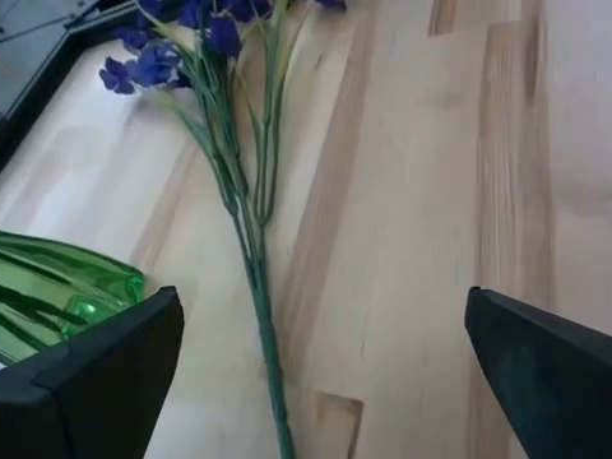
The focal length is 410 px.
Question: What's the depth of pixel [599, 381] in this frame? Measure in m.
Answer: 0.068

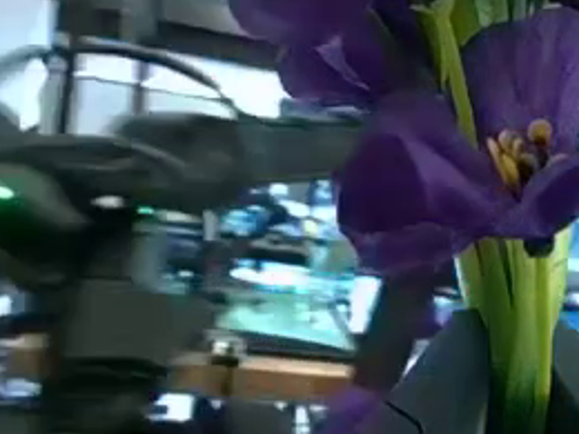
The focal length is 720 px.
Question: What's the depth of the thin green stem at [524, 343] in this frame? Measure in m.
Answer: 0.086

